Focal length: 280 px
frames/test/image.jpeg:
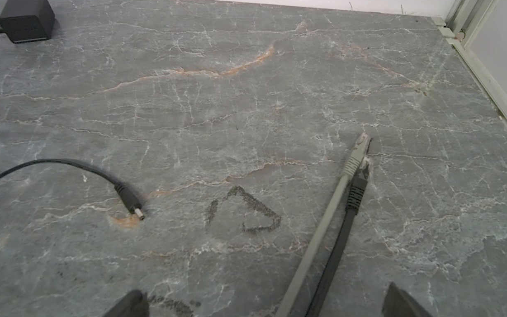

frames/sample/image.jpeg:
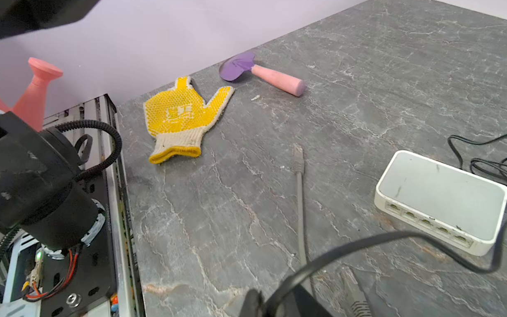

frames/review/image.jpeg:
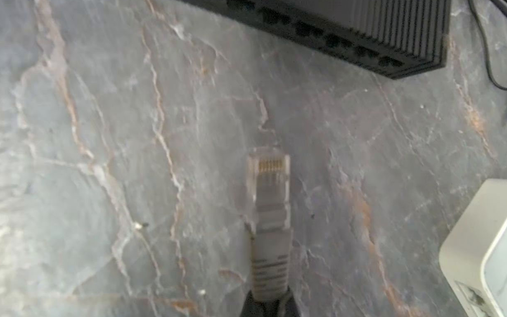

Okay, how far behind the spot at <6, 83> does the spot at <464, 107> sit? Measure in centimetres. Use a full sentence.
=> The depth gap between the spot at <6, 83> and the farther spot at <464, 107> is 7.3 cm.
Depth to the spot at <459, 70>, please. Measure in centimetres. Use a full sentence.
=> The camera sees the spot at <459, 70> at a depth of 15.9 cm.
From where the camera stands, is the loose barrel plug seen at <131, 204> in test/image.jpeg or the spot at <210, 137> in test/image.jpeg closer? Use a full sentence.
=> Of the loose barrel plug seen at <131, 204> in test/image.jpeg and the spot at <210, 137> in test/image.jpeg, the shallower in depth is the loose barrel plug seen at <131, 204> in test/image.jpeg.
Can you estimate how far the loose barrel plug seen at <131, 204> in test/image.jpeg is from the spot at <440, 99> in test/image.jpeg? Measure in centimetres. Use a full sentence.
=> As the crow flies, the spot at <440, 99> in test/image.jpeg to the loose barrel plug seen at <131, 204> in test/image.jpeg is 28.6 cm.
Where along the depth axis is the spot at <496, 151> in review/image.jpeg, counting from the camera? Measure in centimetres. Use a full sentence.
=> The distance between the lens and the spot at <496, 151> in review/image.jpeg is 17.2 cm.
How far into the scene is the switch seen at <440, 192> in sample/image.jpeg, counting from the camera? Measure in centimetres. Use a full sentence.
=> The estimated depth of the switch seen at <440, 192> in sample/image.jpeg from the camera is 26.7 cm.
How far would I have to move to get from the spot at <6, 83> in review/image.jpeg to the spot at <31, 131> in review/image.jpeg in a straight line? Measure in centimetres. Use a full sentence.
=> The spot at <31, 131> in review/image.jpeg lies at a distance from the spot at <6, 83> in review/image.jpeg of about 1.5 cm.
